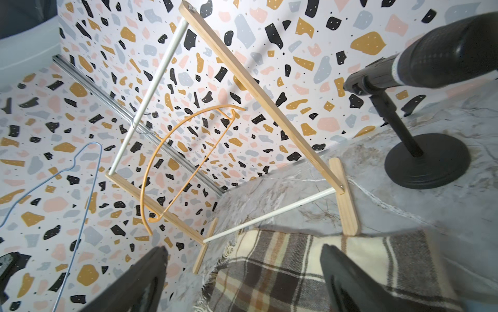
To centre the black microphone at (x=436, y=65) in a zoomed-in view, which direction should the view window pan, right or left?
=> Right
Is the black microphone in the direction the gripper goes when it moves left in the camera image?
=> No
